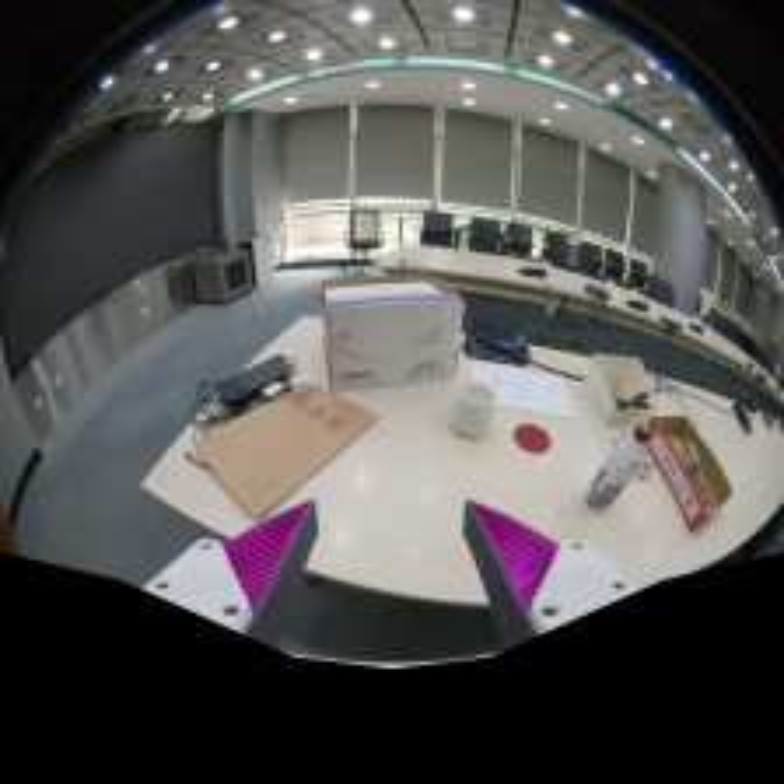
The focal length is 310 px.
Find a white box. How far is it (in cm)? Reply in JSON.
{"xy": [390, 334], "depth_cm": 66.7}
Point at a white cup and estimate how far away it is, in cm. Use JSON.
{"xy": [474, 411], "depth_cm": 57.8}
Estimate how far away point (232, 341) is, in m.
2.61
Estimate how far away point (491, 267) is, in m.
2.02
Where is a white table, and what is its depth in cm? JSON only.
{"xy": [404, 509], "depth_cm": 47.9}
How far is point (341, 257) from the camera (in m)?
4.92
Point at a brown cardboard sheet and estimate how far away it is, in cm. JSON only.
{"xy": [285, 446], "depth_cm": 57.6}
